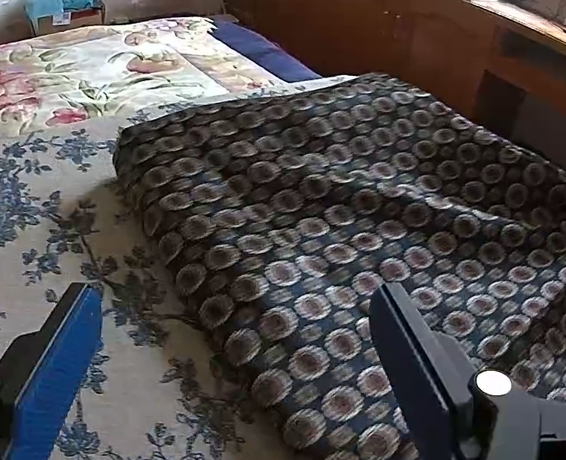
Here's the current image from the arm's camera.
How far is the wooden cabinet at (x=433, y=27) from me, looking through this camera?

134.2 cm

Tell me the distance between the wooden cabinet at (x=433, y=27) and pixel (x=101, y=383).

147.8 cm

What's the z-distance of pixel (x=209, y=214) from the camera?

24.3 cm

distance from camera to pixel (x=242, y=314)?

20.4 cm

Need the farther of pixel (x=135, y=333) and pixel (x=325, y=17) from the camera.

Pixel (x=325, y=17)

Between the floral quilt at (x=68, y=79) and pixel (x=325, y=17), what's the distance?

108.2 cm

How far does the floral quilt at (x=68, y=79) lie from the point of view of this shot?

98.2 cm

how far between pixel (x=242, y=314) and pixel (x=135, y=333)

5.3 cm

